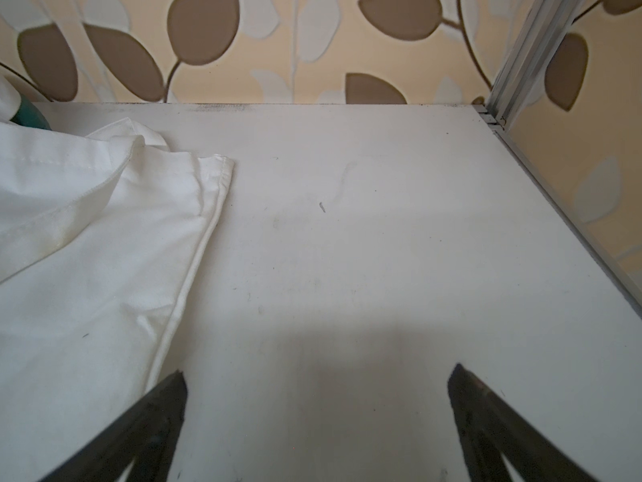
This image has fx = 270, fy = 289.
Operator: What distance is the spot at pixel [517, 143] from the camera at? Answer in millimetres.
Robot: about 358 millimetres
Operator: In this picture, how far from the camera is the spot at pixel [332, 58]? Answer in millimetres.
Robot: about 397 millimetres
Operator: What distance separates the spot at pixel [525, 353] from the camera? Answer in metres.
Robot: about 0.185 metres
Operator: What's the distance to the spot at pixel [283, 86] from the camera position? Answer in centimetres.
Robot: about 40.9 centimetres
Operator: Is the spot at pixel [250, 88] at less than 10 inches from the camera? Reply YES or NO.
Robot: NO
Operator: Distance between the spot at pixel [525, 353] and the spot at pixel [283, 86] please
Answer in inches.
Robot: about 16.4 inches
